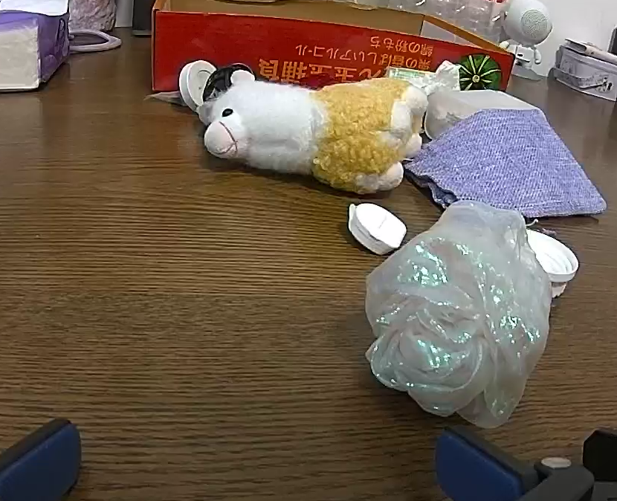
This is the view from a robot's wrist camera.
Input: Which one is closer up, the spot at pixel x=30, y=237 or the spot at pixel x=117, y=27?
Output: spot at pixel x=30, y=237
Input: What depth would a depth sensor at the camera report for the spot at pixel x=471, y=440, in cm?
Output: 12.1
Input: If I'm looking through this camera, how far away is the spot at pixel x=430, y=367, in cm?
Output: 16.1
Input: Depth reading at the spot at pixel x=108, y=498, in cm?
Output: 13.5
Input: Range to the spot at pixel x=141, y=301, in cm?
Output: 21.1
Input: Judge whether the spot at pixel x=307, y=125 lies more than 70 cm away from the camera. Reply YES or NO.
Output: NO.
